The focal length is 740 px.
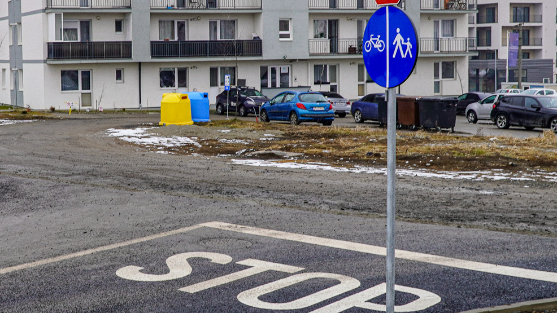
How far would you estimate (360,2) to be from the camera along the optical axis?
178 ft

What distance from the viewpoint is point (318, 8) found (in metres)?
52.3

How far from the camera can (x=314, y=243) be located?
974cm

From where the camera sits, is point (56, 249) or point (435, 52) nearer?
point (56, 249)

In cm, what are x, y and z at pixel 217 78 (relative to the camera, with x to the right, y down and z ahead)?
(-418, -537, 5029)

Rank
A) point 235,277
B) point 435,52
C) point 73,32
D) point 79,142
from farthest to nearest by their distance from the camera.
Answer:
point 435,52 > point 73,32 > point 79,142 > point 235,277

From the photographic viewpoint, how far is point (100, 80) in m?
46.2

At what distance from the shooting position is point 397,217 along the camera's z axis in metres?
11.7

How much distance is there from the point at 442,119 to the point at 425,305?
79.9ft

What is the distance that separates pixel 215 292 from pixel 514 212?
682 centimetres

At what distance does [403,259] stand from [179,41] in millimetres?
40453

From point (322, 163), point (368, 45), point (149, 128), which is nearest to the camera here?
point (368, 45)

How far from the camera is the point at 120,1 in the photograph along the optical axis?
45.6 meters

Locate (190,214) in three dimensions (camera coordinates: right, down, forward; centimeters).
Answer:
(-141, 91, 1175)

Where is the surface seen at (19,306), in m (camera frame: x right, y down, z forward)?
(-2.38, 1.39, 6.64)

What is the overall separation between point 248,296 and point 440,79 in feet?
178

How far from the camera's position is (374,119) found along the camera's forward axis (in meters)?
36.7

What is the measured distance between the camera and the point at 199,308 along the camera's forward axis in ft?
22.2

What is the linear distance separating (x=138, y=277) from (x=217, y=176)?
8987 mm

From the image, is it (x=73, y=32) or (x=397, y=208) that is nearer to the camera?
(x=397, y=208)

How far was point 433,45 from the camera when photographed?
5819 cm

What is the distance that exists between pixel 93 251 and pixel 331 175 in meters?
9.03

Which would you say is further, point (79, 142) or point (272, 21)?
point (272, 21)
